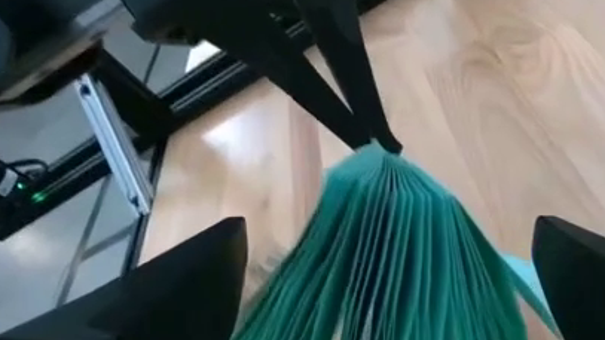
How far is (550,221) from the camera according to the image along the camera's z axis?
0.097 metres

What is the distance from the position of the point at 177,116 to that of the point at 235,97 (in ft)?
0.229

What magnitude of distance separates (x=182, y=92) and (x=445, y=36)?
306mm

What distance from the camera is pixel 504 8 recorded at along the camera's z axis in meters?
0.331

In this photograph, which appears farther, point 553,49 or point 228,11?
point 553,49

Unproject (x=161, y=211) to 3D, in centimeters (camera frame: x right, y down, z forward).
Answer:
(-12.6, 3.7, 44.5)

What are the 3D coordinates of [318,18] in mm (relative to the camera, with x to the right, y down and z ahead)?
(5, -42, 132)

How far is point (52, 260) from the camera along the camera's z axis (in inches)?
99.48

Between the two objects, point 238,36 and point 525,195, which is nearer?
point 238,36

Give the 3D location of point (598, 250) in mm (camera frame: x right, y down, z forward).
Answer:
(52, 14, 81)

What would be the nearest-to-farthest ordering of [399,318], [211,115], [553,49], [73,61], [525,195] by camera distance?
[399,318]
[73,61]
[525,195]
[553,49]
[211,115]

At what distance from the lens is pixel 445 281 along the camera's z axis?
0.395 feet

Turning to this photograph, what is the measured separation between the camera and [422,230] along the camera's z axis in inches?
4.88

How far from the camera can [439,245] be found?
0.404ft

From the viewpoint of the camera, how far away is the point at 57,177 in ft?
1.990

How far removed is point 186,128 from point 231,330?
0.445 meters

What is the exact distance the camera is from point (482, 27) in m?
0.332

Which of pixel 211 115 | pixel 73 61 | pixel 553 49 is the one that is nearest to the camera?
pixel 73 61

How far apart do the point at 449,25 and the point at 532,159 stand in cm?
15.5

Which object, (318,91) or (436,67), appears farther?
(436,67)

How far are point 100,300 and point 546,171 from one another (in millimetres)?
226

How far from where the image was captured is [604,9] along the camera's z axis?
0.274 meters

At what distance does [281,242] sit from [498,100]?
16.6 cm
